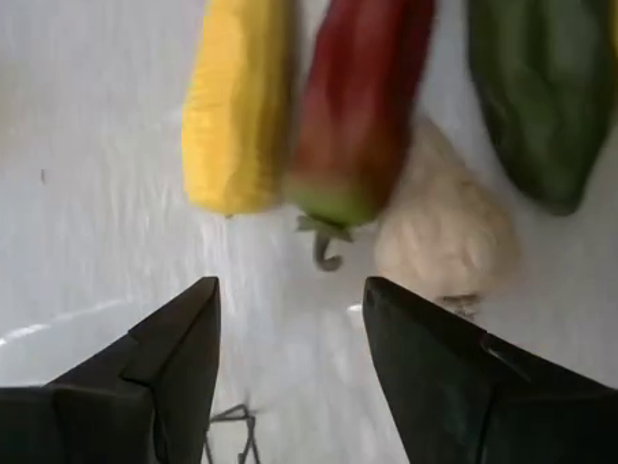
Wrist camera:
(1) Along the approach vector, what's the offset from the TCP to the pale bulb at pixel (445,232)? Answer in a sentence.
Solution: The remaining forward travel before the fingers are even with the pale bulb at pixel (445,232) is 43 mm.
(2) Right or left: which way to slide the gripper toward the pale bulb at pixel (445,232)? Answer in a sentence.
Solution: To center on the pale bulb at pixel (445,232), the arm must translate right.
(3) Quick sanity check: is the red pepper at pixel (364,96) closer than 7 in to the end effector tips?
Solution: Yes
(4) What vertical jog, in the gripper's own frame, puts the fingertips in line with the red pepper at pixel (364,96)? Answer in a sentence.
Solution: The up/down move of the end effector in its own frame that lines it up with the red pepper at pixel (364,96) is 44 mm up.
